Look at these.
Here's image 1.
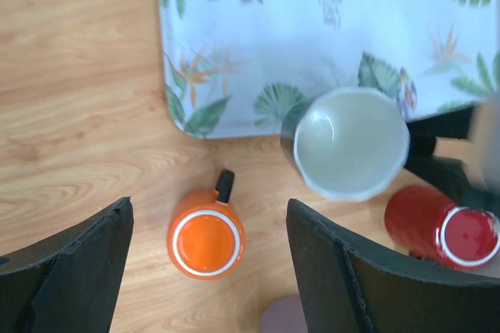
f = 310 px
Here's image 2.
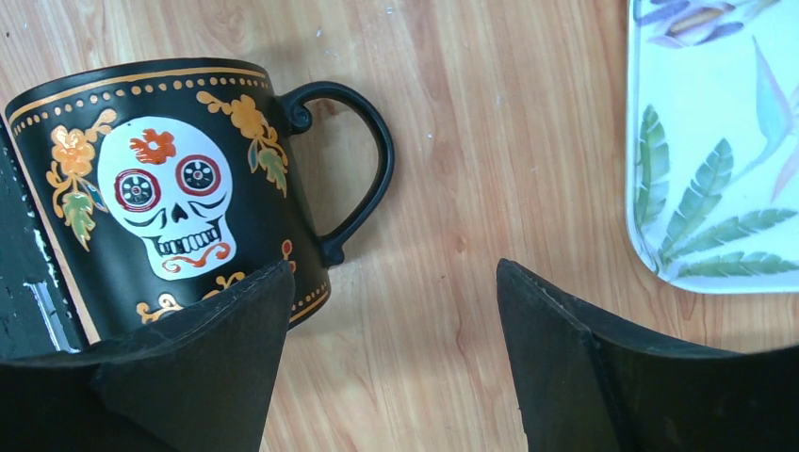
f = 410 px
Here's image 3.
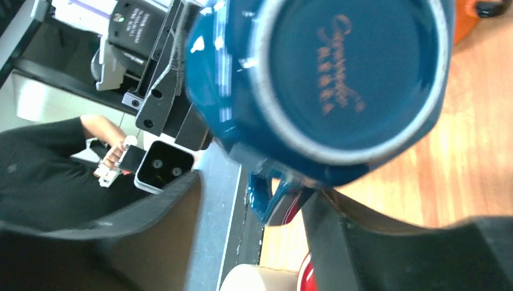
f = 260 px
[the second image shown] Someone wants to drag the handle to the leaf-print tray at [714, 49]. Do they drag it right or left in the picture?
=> right
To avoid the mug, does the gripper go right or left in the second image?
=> right
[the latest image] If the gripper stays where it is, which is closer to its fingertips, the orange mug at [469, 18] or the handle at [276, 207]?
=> handle
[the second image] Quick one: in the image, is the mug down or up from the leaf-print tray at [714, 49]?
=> down
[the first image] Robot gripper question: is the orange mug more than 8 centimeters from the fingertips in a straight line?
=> yes
